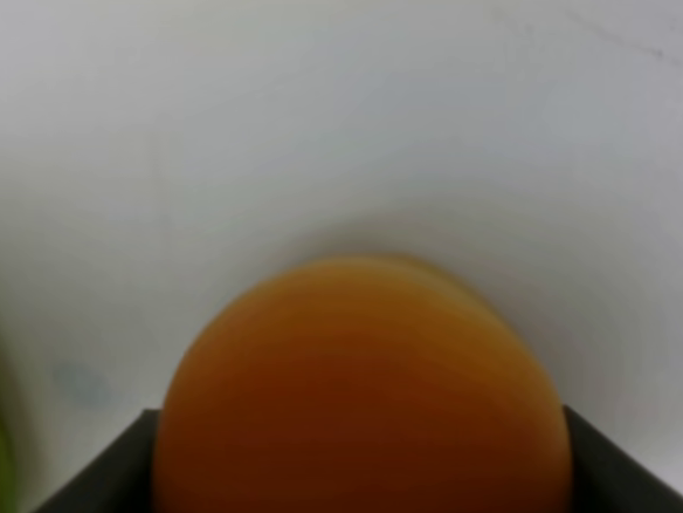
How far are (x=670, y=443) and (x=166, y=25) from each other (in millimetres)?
107

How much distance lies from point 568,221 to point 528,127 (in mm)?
19

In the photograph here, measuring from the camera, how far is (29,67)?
13.3 centimetres

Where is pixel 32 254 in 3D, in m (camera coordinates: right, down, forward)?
(-0.062, 0.000, 0.141)

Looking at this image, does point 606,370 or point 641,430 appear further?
point 606,370

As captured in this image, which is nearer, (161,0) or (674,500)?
(674,500)

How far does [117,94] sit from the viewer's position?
13.3cm

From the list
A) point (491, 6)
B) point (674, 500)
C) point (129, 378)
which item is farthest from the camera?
point (129, 378)

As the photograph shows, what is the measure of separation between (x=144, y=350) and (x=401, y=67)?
0.247 feet

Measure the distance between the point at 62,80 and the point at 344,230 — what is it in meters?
0.060

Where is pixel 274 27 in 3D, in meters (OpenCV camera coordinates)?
(-0.012, -0.041, 0.128)

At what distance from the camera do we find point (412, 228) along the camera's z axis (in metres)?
0.134

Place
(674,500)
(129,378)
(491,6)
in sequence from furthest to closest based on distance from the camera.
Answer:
(129,378)
(491,6)
(674,500)

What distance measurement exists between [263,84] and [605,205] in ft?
0.216

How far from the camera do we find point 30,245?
14.1 cm

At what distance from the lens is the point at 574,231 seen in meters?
0.131

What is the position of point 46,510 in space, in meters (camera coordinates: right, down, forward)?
(-0.041, 0.035, 0.099)

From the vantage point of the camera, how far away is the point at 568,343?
5.34 inches

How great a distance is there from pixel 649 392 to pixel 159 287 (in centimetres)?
9.7

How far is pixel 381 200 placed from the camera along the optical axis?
13.3 centimetres

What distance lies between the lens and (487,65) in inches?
4.96

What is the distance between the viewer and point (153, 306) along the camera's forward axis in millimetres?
141
